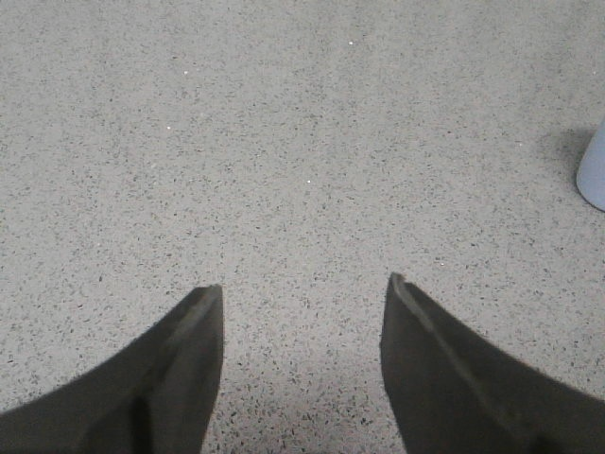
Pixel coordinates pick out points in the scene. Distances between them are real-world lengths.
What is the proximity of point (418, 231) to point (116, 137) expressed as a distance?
265 mm

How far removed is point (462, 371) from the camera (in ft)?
0.26

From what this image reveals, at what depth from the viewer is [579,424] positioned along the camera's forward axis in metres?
0.06

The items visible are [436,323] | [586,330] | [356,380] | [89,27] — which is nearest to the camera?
[436,323]

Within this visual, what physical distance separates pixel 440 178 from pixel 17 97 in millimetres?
384

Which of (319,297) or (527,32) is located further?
(527,32)

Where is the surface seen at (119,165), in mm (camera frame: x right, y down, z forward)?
(-151, -34, 384)

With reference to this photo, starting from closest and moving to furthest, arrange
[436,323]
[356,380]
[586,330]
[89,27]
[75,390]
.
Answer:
1. [75,390]
2. [436,323]
3. [356,380]
4. [586,330]
5. [89,27]

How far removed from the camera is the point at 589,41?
515mm

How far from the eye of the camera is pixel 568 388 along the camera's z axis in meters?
0.07

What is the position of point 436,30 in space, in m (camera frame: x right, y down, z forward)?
(0.147, -0.193, 0.515)

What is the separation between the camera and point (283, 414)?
0.28 m

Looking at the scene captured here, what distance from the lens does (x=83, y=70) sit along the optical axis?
0.45 m

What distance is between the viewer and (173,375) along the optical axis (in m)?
0.08

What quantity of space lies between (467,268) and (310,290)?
4.62 inches

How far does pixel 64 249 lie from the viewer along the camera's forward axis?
337 millimetres

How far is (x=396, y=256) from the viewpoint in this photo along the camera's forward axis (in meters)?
0.34

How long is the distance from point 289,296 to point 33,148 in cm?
25.3

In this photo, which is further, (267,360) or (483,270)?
(483,270)

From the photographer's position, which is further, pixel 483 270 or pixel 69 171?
pixel 69 171

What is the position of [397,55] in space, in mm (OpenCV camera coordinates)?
(98, -157, 486)

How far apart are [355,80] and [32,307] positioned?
13.22 inches

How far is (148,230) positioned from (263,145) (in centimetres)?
12.1
